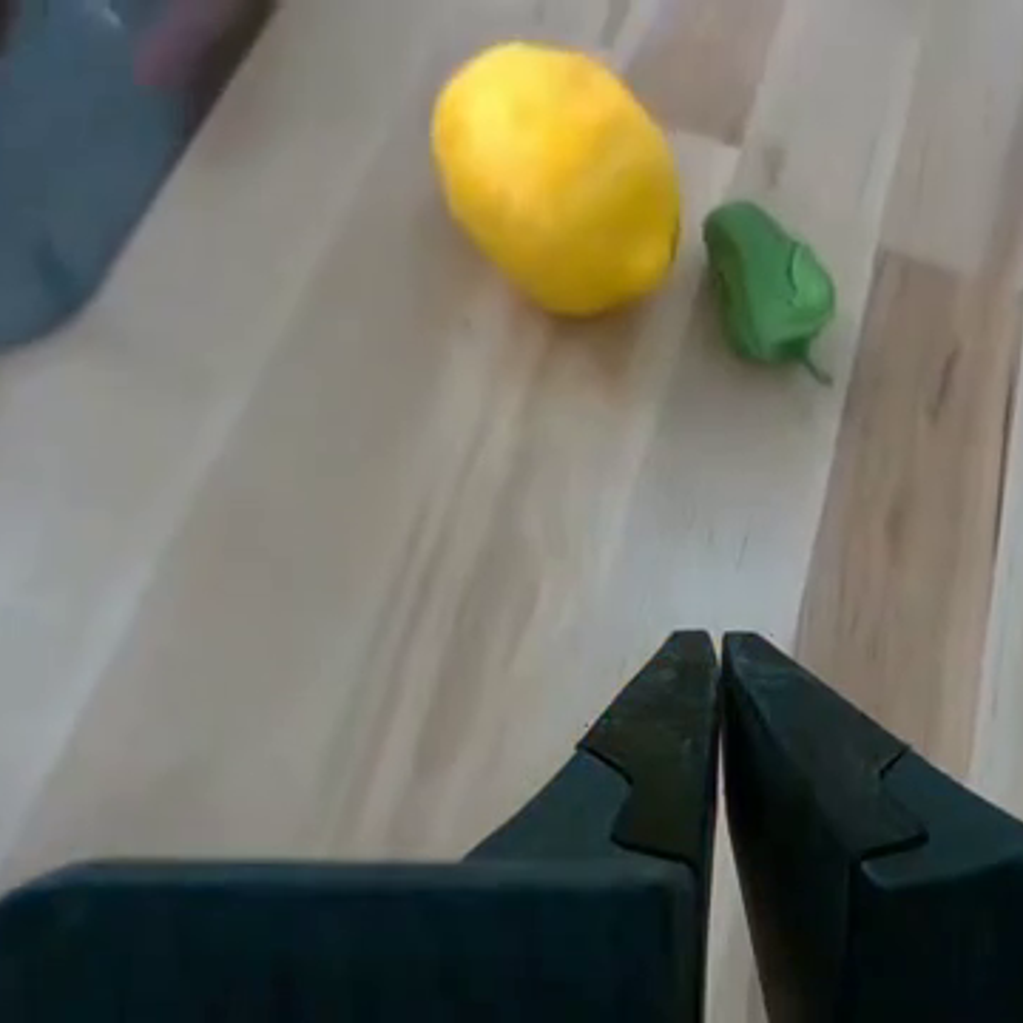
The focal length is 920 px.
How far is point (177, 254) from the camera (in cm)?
22.0
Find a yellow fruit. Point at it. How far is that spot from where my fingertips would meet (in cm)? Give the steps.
Where the fingertips would meet: pixel (724, 681), depth: about 11.0 cm
Yellow fruit: pixel (549, 143), depth: about 19.0 cm
Ahead = object depth - fingertip depth = 19.0 - 11.0 = 8.0 cm
Right of the fingertips: about -2.9 cm
Down from the fingertips: about -9.7 cm
Straight-line distance = sqrt(ahead^2 + right^2 + down^2) = sqrt(8.0^2 + (-2.9)^2 + (-9.7)^2) = 12.9 cm
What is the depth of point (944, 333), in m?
0.243
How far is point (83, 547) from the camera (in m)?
0.191
